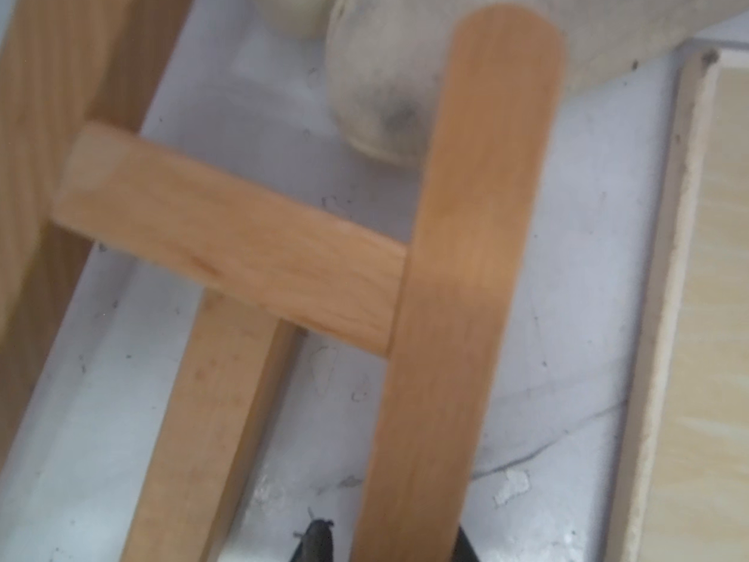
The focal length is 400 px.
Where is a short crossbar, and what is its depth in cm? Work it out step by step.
Location: (228, 259)
Edges: (66, 168), (396, 302)
Size in pixels = √((396 − 66)² + (302 − 168)²) = 356 px
Real size ≈ 6.1 cm
Depth = focal length × real size / size in pixels = 400 × 6.1 / 356 = 6.9 cm
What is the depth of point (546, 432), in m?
0.099
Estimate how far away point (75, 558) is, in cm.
11.0
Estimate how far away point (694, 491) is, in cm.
9.6
